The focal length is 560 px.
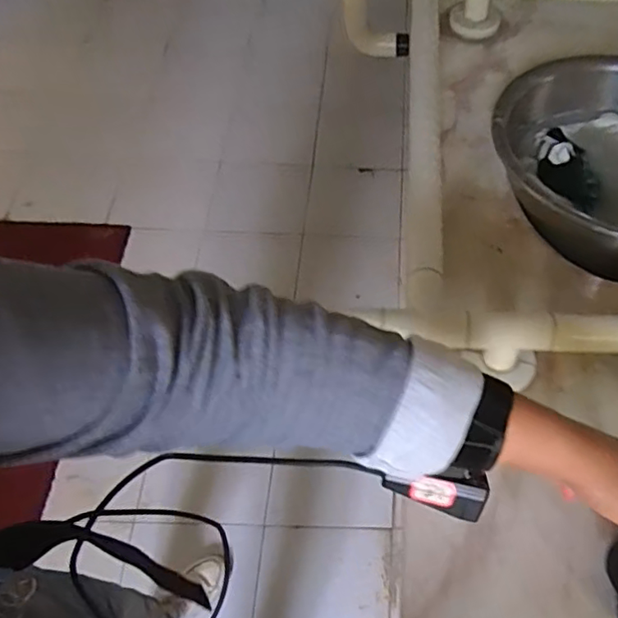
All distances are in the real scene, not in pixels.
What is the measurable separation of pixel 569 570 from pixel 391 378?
304 mm

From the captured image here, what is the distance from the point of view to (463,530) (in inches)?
18.18

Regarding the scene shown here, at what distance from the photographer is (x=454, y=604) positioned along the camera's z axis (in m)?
0.427

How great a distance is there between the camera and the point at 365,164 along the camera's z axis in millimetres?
1928

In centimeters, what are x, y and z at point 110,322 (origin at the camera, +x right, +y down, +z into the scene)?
(-7.6, 0.8, 24.4)

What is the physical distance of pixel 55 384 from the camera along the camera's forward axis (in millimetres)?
224

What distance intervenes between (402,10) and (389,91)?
0.931 metres

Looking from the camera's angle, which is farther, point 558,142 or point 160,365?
point 558,142

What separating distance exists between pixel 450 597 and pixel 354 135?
1.745 metres

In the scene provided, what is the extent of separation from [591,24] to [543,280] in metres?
0.483

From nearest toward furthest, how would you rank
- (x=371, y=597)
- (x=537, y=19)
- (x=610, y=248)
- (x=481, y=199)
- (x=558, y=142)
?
(x=610, y=248) → (x=481, y=199) → (x=558, y=142) → (x=537, y=19) → (x=371, y=597)

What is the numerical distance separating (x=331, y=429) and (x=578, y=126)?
2.228ft

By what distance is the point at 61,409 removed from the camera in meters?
0.232

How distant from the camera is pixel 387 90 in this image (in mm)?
1796

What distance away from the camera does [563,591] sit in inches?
16.72

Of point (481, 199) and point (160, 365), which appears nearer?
point (160, 365)

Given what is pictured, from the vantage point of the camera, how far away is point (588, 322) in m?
0.479

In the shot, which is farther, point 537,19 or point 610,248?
point 537,19

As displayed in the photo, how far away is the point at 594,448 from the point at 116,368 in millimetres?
261

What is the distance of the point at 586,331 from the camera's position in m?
0.480

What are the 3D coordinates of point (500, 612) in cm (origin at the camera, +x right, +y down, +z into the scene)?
(16.3, 26.0, 42.3)

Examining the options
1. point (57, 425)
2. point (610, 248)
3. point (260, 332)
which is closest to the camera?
point (57, 425)

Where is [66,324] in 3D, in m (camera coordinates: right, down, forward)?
(-0.088, 0.009, 0.233)
